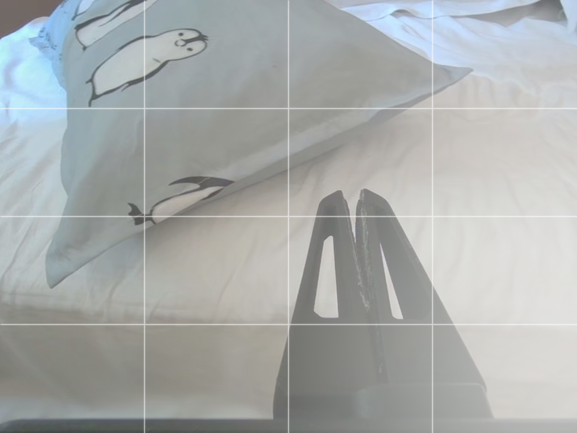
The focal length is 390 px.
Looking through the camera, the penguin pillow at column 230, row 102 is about 33.1 centimetres away.
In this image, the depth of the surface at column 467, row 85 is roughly 55.0 centimetres.
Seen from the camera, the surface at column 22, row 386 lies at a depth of 49.5 centimetres.
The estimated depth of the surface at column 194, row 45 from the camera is 34.6 centimetres.
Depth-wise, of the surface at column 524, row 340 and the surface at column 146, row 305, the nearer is the surface at column 524, row 340.
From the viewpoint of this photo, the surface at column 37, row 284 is 37.5 centimetres away.
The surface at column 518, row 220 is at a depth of 34.3 centimetres.
